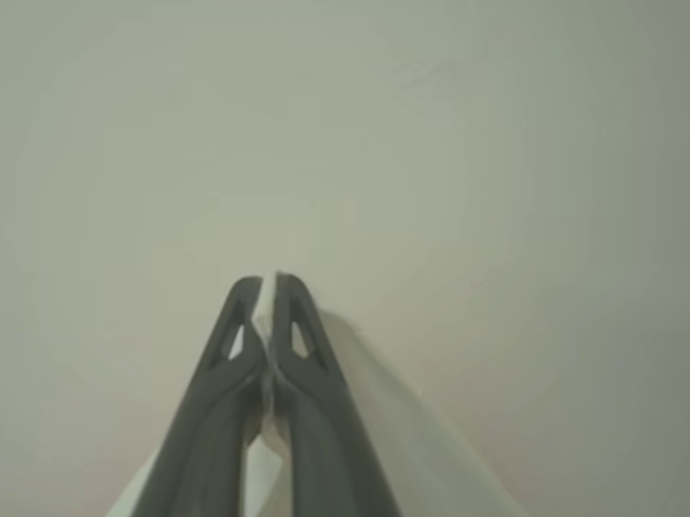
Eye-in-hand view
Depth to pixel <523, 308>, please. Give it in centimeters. 27.4 cm
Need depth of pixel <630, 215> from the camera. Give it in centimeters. 27.6 cm
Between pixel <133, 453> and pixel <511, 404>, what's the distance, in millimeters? 174 mm
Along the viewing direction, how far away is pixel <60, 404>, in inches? 10.0 in
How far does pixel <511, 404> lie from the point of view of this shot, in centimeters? 22.9 cm
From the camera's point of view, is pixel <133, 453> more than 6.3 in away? Yes
